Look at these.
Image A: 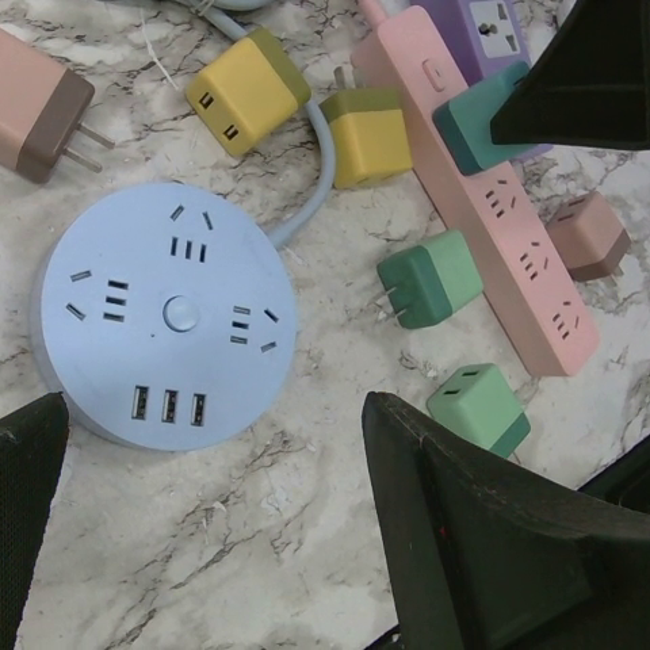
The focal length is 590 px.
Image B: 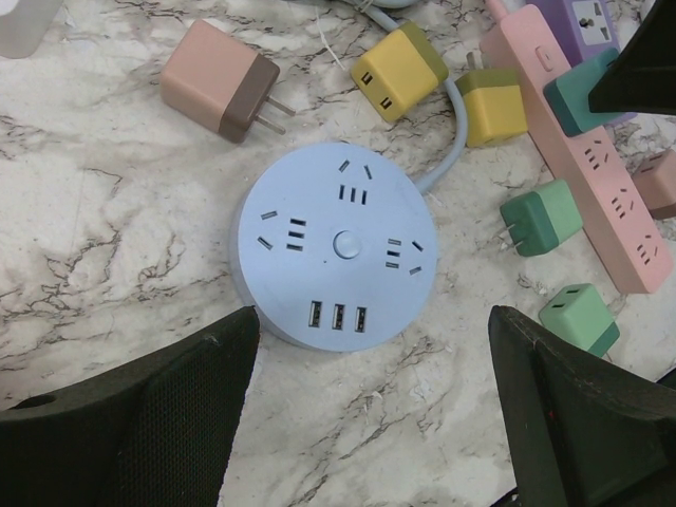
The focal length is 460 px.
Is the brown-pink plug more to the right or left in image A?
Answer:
Left.
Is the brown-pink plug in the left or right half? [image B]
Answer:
Left.
